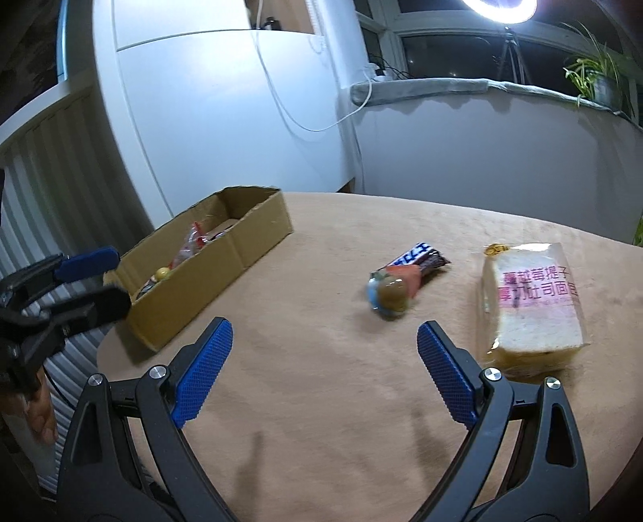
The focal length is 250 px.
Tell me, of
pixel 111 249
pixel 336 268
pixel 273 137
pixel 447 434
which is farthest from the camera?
pixel 273 137

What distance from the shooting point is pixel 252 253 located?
0.972 ft

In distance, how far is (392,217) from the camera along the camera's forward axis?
324 mm

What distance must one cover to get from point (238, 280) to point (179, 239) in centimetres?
16.6

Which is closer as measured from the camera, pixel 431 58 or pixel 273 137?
pixel 273 137

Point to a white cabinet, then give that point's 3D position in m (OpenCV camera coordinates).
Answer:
(225, 120), at (-0.188, -0.258, 0.402)

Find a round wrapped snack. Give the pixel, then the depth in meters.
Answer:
(392, 297), 0.192 meters

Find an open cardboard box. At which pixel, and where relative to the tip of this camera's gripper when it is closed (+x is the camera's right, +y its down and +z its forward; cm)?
(209, 277), offset (-12.4, -1.1, 11.9)

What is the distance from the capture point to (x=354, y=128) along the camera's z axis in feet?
2.40

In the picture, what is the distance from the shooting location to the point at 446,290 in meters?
0.20

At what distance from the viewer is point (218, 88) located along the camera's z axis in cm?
36.5

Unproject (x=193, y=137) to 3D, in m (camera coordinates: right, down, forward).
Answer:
(-0.227, -0.205, 0.357)

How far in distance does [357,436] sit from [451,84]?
756 mm

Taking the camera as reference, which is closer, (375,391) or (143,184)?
(375,391)

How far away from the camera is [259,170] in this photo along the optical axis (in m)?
0.51

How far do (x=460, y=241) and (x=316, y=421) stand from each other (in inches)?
9.30

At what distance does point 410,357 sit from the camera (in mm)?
163

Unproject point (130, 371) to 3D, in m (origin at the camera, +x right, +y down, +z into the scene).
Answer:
(-0.213, 0.131, 0.189)

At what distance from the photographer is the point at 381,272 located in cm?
21.1

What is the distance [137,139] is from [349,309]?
0.38 meters

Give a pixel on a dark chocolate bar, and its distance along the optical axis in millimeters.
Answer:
[418,257], 220 millimeters
